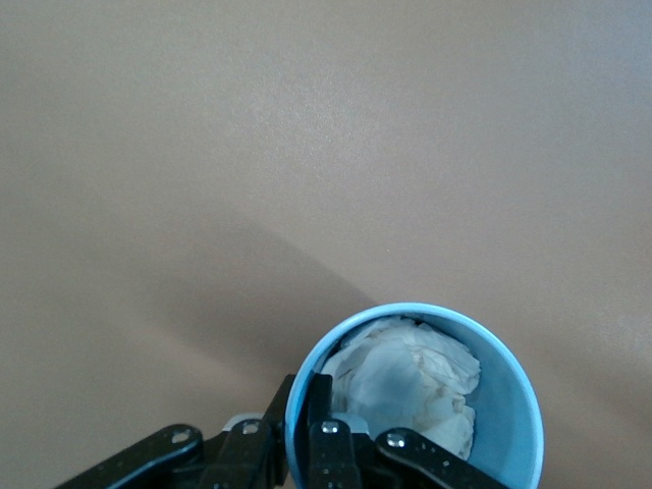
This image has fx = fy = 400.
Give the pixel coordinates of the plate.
no plate visible
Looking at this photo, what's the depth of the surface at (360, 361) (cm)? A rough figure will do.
roughly 16 cm
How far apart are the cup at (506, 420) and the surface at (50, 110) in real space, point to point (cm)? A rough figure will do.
roughly 28 cm
